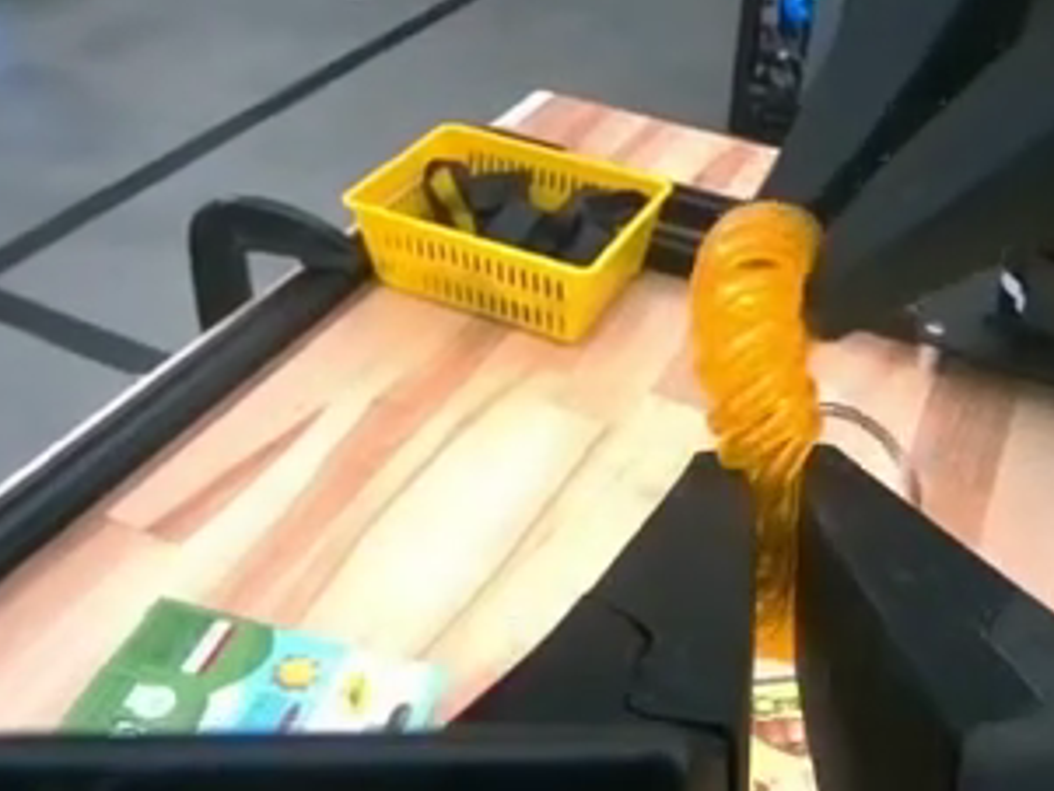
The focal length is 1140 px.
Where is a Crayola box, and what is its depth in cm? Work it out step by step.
Position in the image: (211, 673)
Opposite edges: (106, 666), (428, 666)
Size in the image = 428 − 106 = 322 px
True size ≈ 11.1 cm
Depth = focal length × true size / size in the image = 1140 × 11.1 / 322 = 39.3 cm
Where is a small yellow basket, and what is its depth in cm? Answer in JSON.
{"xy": [449, 267], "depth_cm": 61.5}
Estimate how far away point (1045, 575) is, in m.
0.50
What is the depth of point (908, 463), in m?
0.55
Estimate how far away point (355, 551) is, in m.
0.48
